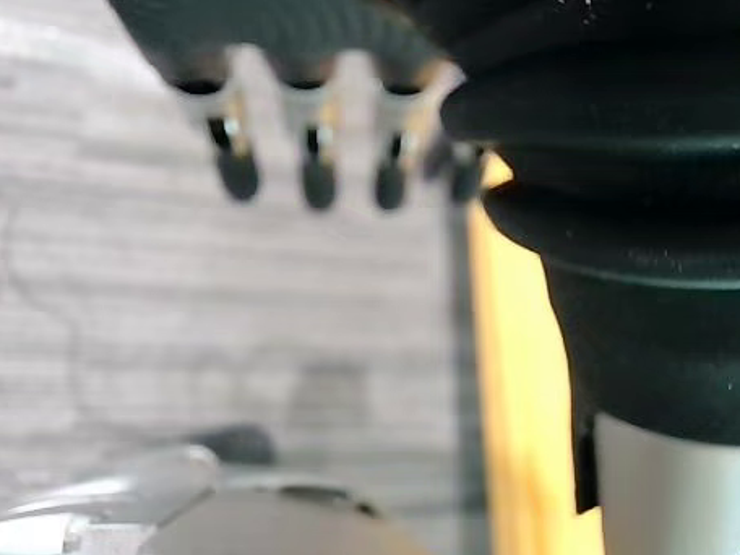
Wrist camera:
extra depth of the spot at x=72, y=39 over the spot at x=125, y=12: 553 mm
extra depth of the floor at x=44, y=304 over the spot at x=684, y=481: 453 mm
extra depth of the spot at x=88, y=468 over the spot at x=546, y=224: 417 mm
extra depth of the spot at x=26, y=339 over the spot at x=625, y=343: 437 mm
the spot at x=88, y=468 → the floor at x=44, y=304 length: 187 mm
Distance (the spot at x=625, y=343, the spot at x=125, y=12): 97 mm
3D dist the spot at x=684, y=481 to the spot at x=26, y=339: 605 mm
